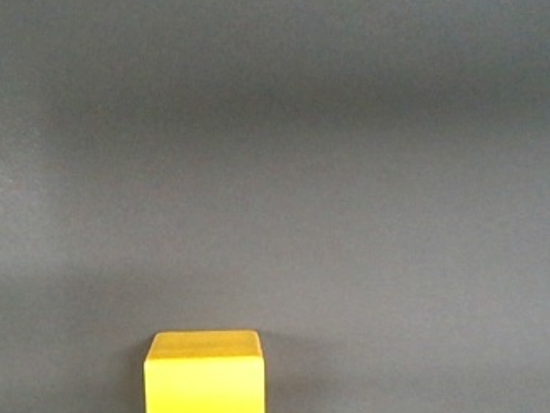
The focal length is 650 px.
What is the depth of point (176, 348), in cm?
28.4
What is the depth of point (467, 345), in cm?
32.0
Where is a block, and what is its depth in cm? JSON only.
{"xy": [206, 400], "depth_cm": 26.9}
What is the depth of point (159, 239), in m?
0.311
